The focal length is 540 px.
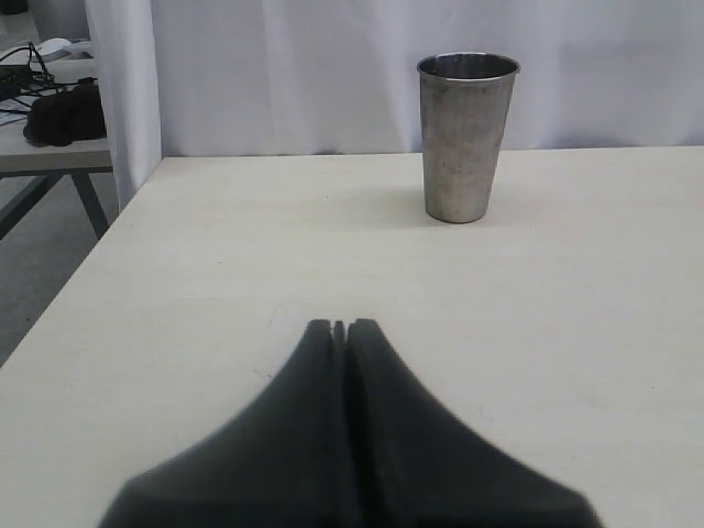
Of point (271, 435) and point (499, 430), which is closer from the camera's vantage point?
point (271, 435)

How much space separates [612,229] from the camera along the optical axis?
507 mm

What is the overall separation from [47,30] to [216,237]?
1449 millimetres

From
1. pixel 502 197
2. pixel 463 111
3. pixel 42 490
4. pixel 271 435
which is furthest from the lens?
pixel 502 197

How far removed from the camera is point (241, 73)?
62.6 centimetres

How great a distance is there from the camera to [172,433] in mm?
330

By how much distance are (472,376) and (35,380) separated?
0.969 ft

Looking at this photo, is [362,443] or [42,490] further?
[42,490]

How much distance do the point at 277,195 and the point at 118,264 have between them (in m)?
0.179

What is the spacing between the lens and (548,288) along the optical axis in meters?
0.434

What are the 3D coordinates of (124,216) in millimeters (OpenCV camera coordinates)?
(-233, -24, 564)

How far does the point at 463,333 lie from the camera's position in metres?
0.393

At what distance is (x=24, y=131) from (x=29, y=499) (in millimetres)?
650

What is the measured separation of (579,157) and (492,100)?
240 mm

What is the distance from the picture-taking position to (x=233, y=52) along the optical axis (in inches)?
24.12

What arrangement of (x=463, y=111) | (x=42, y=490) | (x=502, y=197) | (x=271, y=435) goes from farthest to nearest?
(x=502, y=197)
(x=463, y=111)
(x=42, y=490)
(x=271, y=435)

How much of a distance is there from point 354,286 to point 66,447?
22.7 centimetres

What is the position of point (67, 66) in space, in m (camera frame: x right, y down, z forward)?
(-0.624, -0.383, 1.211)

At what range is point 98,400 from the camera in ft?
1.162

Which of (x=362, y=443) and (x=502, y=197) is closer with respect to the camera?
(x=362, y=443)

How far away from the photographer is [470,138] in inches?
18.58

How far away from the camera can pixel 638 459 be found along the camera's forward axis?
0.992 ft

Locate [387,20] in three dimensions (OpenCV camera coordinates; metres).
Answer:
(0.041, -0.239, 0.593)
